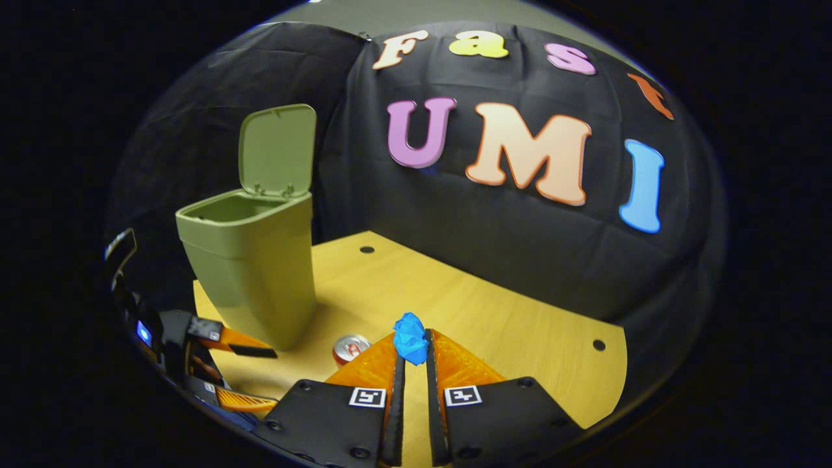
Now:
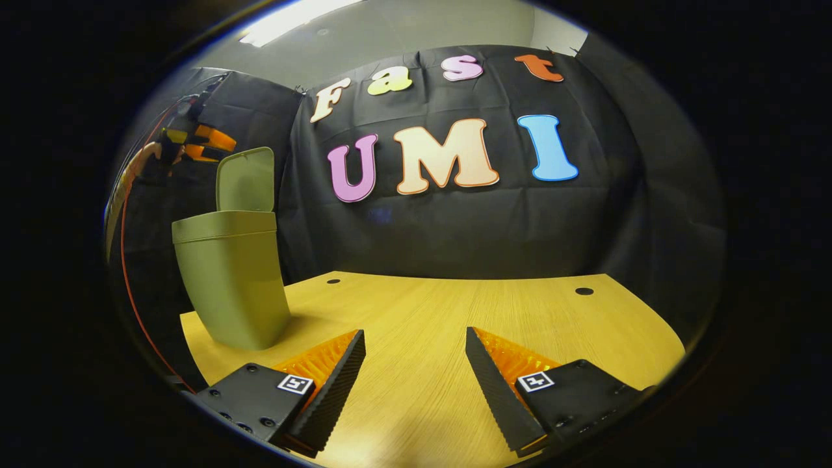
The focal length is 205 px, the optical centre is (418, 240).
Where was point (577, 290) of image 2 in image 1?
[594, 341]
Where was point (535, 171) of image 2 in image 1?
[622, 209]
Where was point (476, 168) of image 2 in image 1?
[564, 180]
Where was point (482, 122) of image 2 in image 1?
[587, 128]
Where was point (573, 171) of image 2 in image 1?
[655, 226]
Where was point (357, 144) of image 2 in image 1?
[428, 104]
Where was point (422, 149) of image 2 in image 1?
[508, 134]
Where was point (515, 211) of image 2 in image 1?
[584, 242]
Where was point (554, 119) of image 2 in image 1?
[660, 159]
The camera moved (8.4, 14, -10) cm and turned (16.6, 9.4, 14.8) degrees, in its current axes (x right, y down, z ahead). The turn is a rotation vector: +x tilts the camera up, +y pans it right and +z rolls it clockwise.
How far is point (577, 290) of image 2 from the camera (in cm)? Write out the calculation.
In image 1: (594, 341)
Lens distortion: too large to triangulate
Estimated depth ≈ 44.0 cm
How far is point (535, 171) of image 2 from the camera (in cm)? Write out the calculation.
In image 1: (622, 209)
Lens distortion: too large to triangulate
Estimated depth ≈ 55.7 cm
